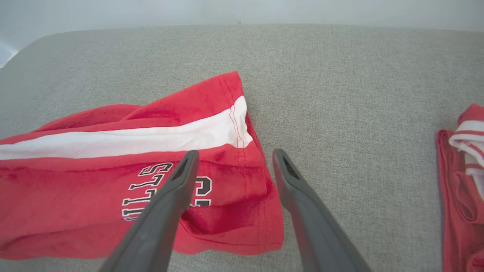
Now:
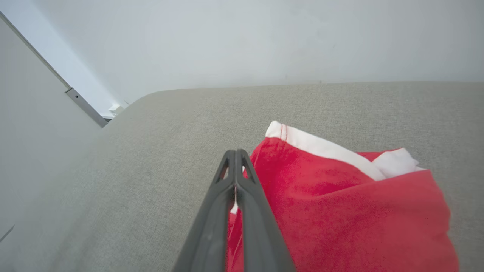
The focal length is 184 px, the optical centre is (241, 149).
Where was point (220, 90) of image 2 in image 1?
[110, 33]
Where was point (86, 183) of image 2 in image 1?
out of view
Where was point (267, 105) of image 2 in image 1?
[153, 54]
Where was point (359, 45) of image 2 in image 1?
out of view
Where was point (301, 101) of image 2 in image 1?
[190, 48]
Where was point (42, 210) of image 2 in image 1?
out of view
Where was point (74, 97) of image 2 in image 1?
out of view
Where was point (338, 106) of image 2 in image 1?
[223, 55]
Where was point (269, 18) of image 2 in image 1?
out of view
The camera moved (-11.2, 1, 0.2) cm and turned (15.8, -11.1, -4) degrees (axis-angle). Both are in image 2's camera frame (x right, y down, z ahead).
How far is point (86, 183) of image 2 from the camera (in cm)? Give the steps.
Match in image 1: out of view, so can't triangulate
Depth ≈ 33.4 cm
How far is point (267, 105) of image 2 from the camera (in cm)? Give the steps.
Match in image 1: (153, 54)
Lens distortion: small
With the camera's turn undone = (153, 54) rotated by (-15.8, 11.1, 4) degrees = (204, 112)
Shift in x = 204 − 267 = -63 px
Pixels from centre = 204 − 241 = -37 px
Depth = (focal length × move right − pixels from centre × move ahead) ÷ shift = (184 × (-11.2) − (-37) × 0.2) ÷ (-63) = (-2060.8 − (-7.4)) ÷ (-63) = -2053.4 ÷ (-63) = 32.6 cm
